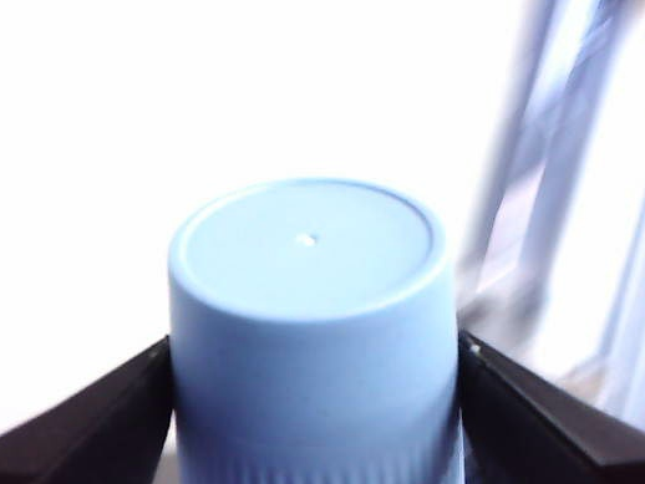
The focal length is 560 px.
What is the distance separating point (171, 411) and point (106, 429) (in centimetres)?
3.0

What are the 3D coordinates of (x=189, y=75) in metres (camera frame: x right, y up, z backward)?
(-0.143, 0.180, -0.609)

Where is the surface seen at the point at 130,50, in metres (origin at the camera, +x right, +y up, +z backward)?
(-0.194, 0.194, -0.569)

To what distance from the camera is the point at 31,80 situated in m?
0.53

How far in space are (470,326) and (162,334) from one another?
538mm

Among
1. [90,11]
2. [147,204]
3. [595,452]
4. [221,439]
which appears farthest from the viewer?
[147,204]

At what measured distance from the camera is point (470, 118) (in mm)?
873

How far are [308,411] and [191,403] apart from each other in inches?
0.99

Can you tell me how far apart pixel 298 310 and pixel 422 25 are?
77.9 centimetres

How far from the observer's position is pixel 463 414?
0.12 meters

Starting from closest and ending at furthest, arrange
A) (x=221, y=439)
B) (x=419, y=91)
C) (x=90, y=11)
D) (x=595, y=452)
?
(x=595, y=452) < (x=221, y=439) < (x=90, y=11) < (x=419, y=91)

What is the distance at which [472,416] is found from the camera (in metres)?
0.12

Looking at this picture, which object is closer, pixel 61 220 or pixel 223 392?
pixel 223 392

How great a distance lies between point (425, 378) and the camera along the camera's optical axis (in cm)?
10.3

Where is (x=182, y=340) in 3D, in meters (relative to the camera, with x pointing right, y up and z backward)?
(-0.025, -0.018, -0.103)

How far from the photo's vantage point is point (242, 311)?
0.299 ft

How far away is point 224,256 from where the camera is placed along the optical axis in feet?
0.34

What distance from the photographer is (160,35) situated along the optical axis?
58.3 centimetres

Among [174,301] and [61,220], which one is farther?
[61,220]

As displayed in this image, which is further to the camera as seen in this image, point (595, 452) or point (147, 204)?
point (147, 204)

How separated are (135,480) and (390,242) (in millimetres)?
65

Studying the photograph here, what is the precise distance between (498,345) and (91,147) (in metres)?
0.75

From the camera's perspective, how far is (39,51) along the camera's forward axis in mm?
526
